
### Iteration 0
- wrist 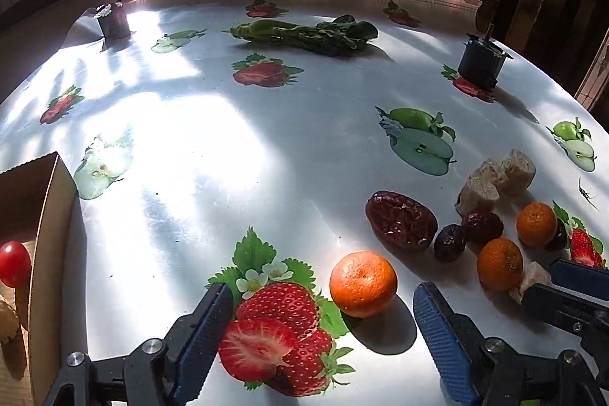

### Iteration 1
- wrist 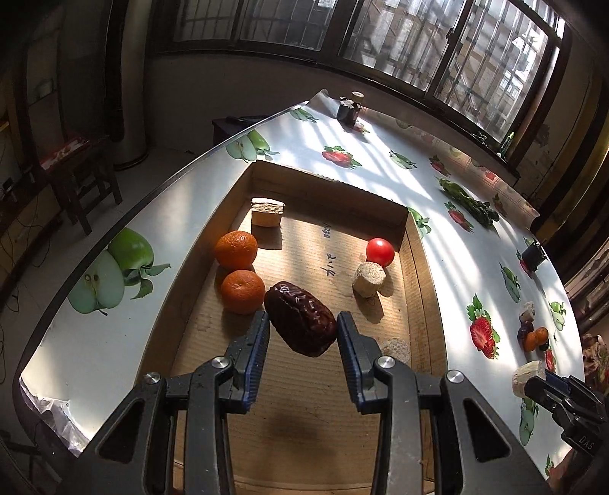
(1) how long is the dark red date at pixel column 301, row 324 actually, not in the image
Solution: ~44 mm.
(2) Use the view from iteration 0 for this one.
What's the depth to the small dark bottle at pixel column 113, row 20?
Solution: ~348 mm.
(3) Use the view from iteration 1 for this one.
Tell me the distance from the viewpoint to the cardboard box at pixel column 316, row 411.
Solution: ~139 mm.
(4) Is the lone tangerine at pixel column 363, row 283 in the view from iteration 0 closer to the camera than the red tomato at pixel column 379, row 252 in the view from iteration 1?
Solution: Yes.
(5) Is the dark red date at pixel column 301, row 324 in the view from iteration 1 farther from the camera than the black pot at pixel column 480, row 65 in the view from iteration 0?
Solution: No.
